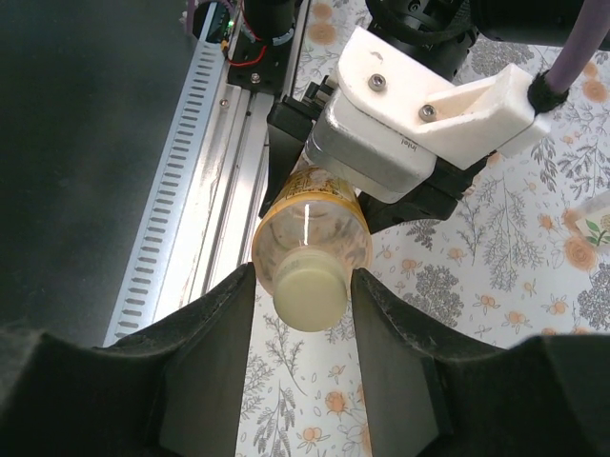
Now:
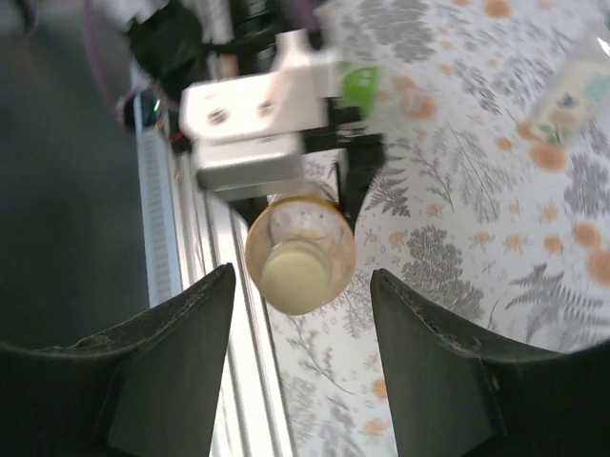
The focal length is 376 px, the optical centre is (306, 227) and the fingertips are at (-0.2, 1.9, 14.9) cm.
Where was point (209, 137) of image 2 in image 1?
[359, 99]
